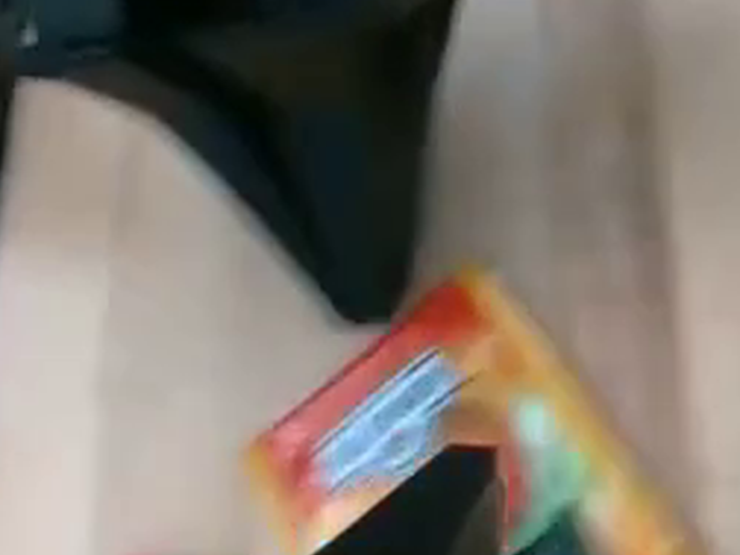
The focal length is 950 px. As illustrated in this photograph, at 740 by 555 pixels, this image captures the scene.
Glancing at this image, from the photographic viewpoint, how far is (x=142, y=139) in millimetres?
256

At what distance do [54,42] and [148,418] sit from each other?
0.283 ft

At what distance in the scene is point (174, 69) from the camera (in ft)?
0.591

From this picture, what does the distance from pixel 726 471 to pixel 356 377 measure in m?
0.078

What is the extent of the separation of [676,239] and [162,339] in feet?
0.401

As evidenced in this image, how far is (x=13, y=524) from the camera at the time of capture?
24.0 cm

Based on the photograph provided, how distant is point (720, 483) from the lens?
0.495ft

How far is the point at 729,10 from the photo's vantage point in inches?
6.89

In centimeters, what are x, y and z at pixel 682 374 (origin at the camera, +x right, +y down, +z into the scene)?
(5.5, 1.7, 16.0)

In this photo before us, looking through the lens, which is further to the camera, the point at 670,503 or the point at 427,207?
the point at 427,207

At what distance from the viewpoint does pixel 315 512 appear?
0.193 meters

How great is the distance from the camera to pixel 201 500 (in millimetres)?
210

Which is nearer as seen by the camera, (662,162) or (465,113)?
(662,162)

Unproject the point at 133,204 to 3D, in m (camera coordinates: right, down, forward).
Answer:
(-0.057, -0.018, 0.251)

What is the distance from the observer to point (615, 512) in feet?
0.523

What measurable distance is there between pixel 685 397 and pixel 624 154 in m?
0.049

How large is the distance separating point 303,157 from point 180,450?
0.244 feet

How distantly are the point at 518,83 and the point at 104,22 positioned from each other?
0.079m

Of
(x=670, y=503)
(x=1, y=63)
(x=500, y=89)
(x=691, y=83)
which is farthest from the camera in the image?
(x=1, y=63)

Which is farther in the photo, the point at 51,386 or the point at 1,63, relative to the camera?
the point at 1,63

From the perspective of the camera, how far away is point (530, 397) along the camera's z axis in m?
0.174

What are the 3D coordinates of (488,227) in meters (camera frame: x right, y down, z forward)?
(0.024, -0.010, 0.191)

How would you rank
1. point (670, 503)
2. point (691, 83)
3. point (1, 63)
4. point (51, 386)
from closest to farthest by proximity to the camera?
point (670, 503)
point (691, 83)
point (51, 386)
point (1, 63)
